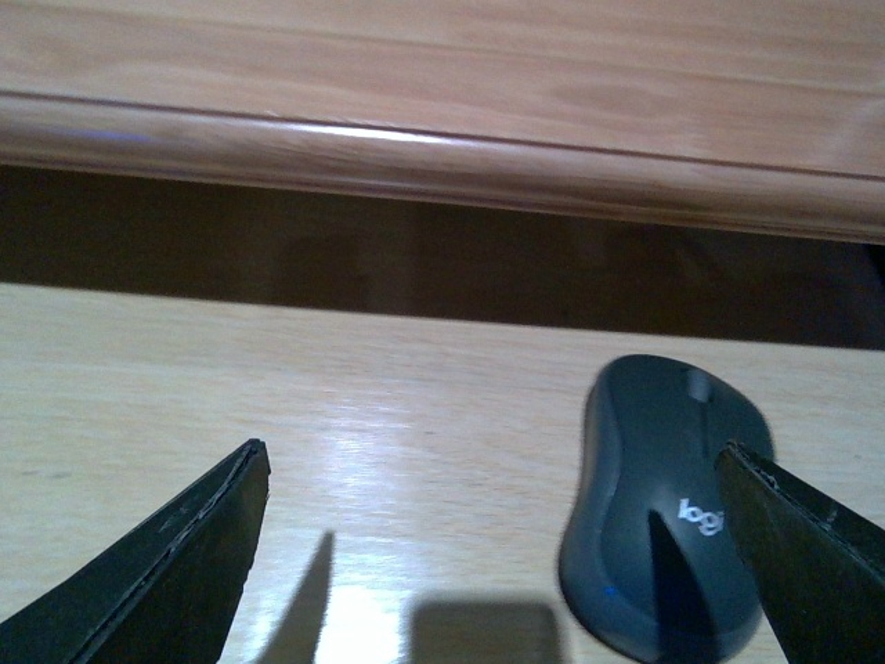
- wrist-cam fingertip alignment to the mouse: 1.8 inches to the right, then 2.1 inches down
- the mouse ahead of fingertips along the gripper's pointing direction: 0.6 inches
